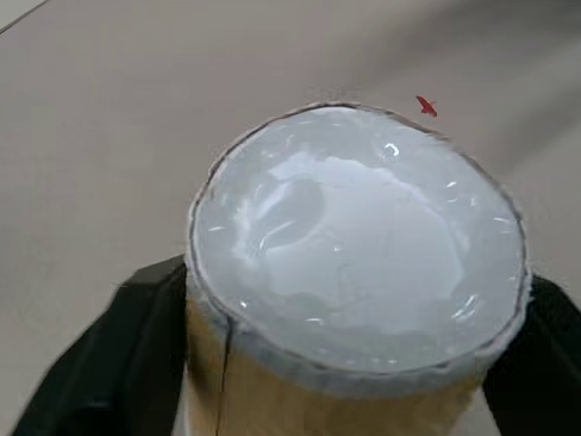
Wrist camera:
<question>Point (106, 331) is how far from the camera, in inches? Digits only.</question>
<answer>2.7</answer>
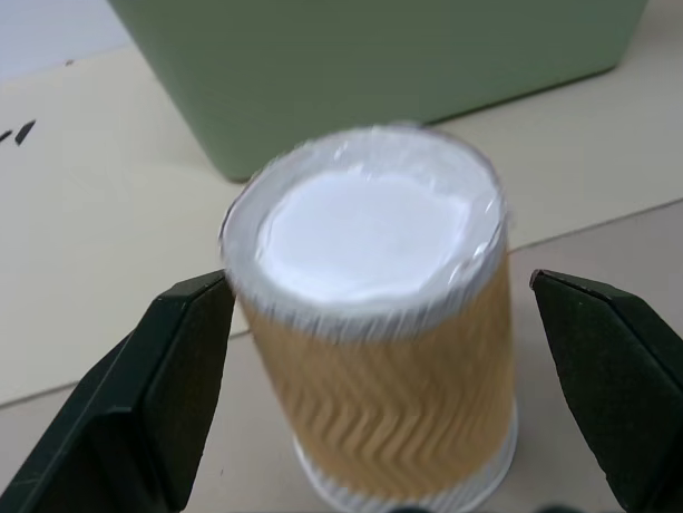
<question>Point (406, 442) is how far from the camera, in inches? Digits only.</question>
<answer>3.4</answer>
